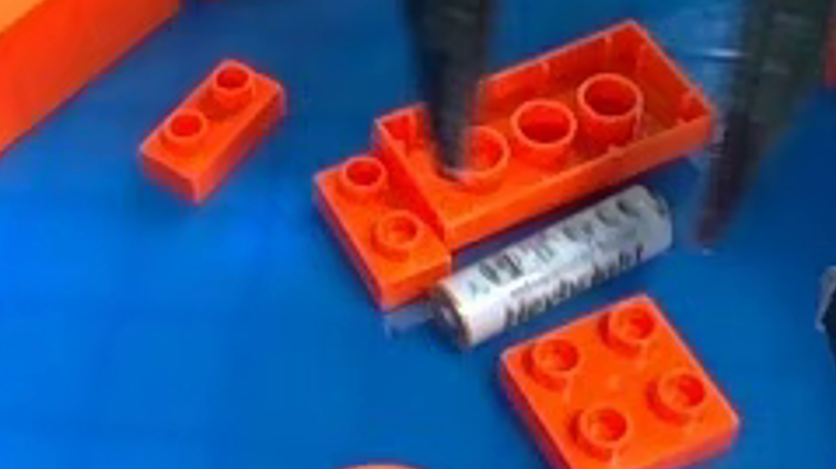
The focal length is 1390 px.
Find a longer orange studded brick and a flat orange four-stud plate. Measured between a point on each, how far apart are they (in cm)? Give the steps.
Longer orange studded brick: at (529, 148), depth ~ 24.8 cm
Flat orange four-stud plate: at (620, 400), depth ~ 22.3 cm
Difference across the image ~ 4.4 cm
Depth difference = 24.8 - 22.3 = 2.5 cm
Total distance = sqrt(difference across the image**2 + depth difference**2) = sqrt(4.4**2 + 2.5**2) = 5.1 cm
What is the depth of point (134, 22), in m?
0.29
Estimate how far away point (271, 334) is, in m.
0.25
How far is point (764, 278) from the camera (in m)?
0.25
